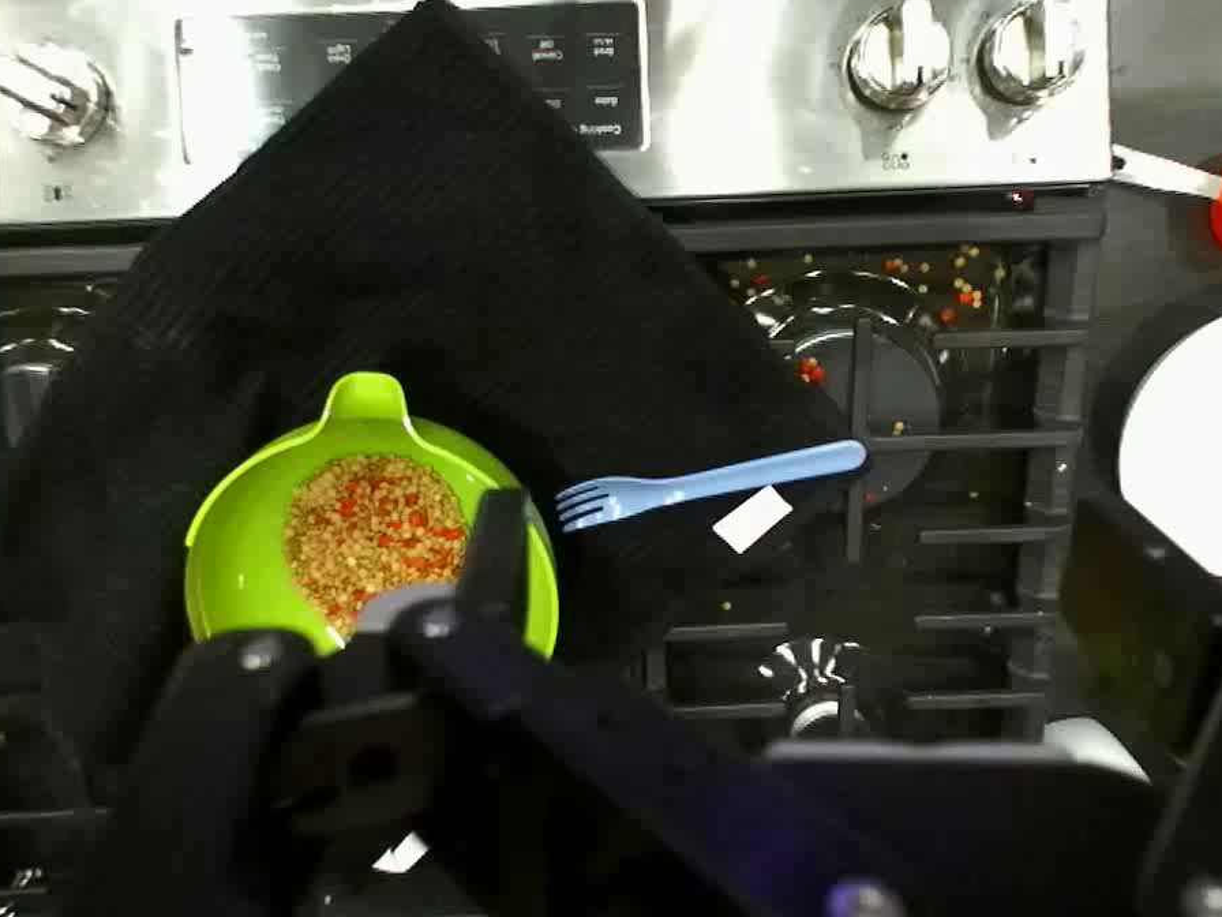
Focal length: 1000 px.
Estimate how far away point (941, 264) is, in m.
0.60
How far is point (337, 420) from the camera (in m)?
0.48
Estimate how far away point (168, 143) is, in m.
0.54
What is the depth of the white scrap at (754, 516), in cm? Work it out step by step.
Actual size ≈ 4.0 cm
Endpoints: (726, 541), (780, 495)
Size in the image = sqrt((780 - 726)^2 + (541 - 495)^2) = 71 px
Depth = focal length * actual size / size in the image = 1000 * 4.0 / 71 = 56.3 cm
